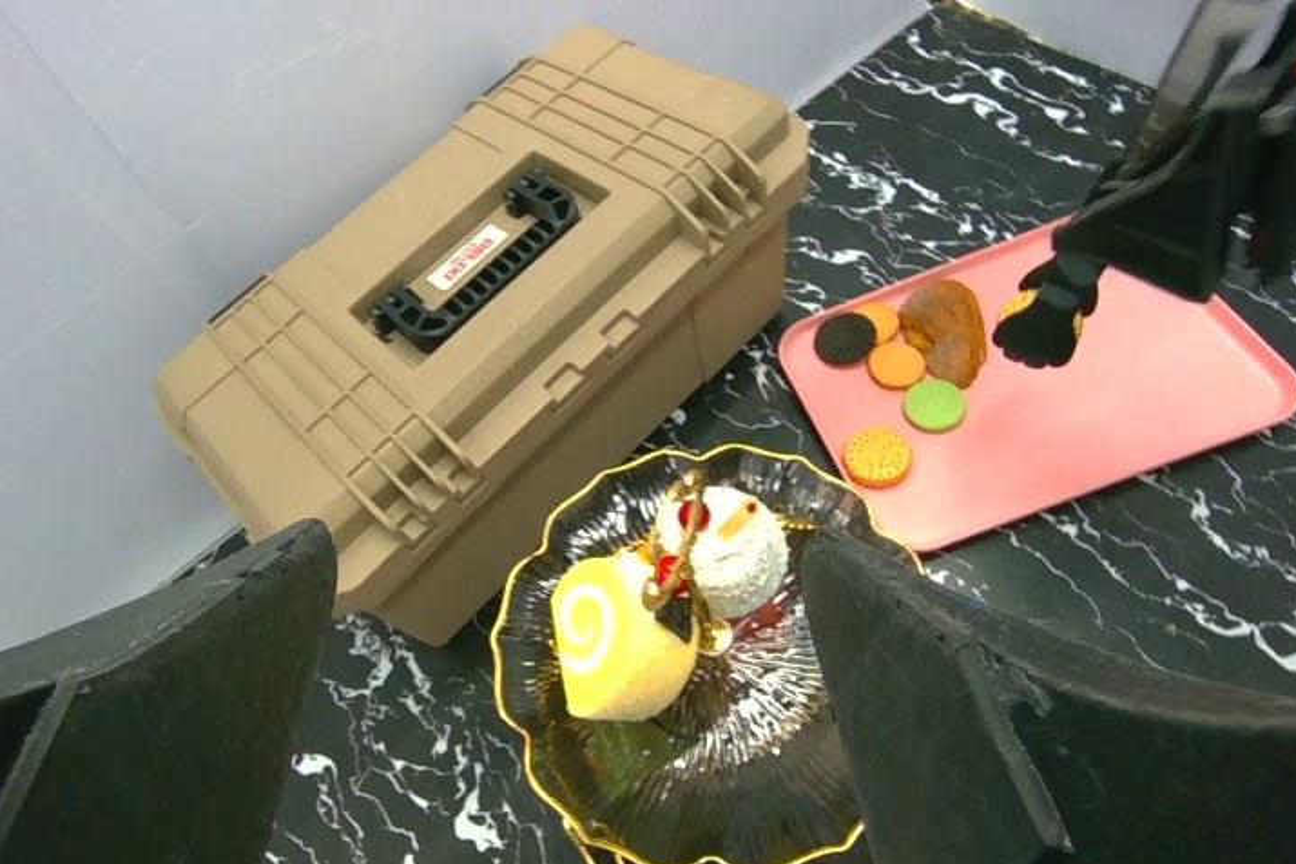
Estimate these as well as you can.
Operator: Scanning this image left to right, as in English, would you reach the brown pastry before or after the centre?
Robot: After
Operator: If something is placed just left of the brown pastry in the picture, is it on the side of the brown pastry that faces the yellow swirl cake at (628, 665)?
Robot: Yes
